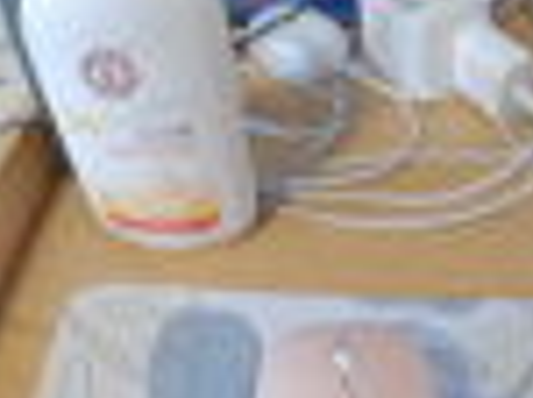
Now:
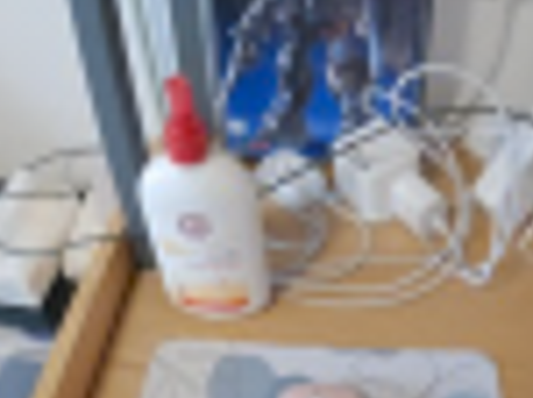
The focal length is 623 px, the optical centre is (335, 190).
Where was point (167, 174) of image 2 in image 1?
out of view
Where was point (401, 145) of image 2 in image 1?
out of view
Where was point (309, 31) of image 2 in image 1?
out of view
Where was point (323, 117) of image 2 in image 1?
out of view
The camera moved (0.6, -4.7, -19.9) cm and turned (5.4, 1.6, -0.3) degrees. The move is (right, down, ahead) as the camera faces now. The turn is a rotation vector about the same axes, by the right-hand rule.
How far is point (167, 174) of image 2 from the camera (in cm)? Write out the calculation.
In image 1: out of view, so can't triangulate
Depth ≈ 39.9 cm
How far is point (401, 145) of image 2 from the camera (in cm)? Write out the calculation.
In image 1: out of view, so can't triangulate
Depth ≈ 55.3 cm
